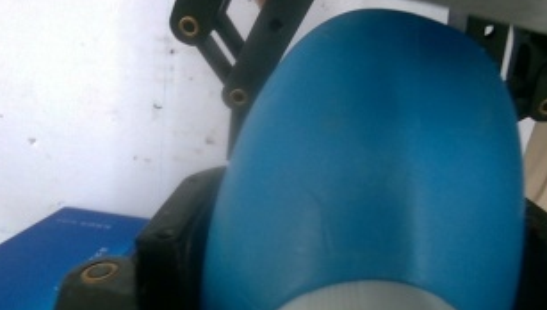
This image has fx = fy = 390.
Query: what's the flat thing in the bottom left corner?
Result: It's a flat, dark blue item with straight edges and some faint lettering, maybe a box or a book.
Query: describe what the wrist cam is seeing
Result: A big, smooth, rounded blue object fills most of the view, with a pale grey area at its bottom edge. Black gripper linkages with brass-coloured pivots are visible on both sides. Behind it is a white, slightly marked surface, with a flat blue item at lower left.
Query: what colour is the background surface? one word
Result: White
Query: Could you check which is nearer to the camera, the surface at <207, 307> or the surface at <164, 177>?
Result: The surface at <207, 307>.
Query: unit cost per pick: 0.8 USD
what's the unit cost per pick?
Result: The unit cost per pick is 0.8 USD.
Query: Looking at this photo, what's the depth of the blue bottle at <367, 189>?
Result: 6.3 cm.
